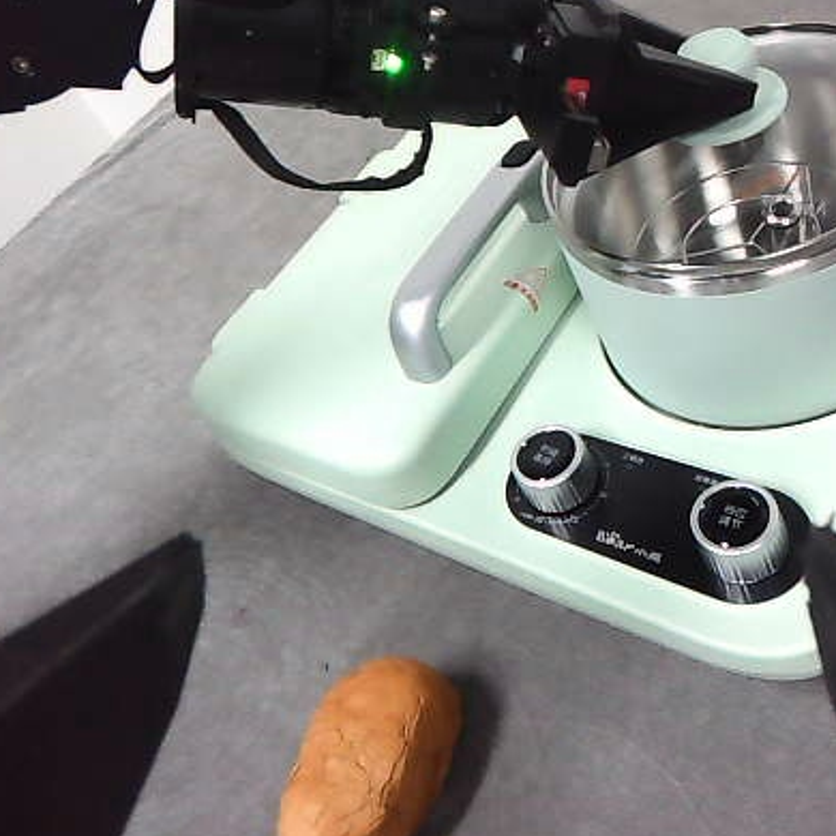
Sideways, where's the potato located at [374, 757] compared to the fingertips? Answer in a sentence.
Compared with the fingertips, the potato located at [374, 757] sits off to the side by 5.1 centimeters to the left.
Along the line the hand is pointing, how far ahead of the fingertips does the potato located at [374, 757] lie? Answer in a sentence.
For the fingertips to be even with the potato located at [374, 757], the arm must advance 18.7 centimeters.
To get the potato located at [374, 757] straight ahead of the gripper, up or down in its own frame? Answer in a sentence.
In the gripper's own frame, pointing straight at the potato located at [374, 757] requires the gripper to move down.
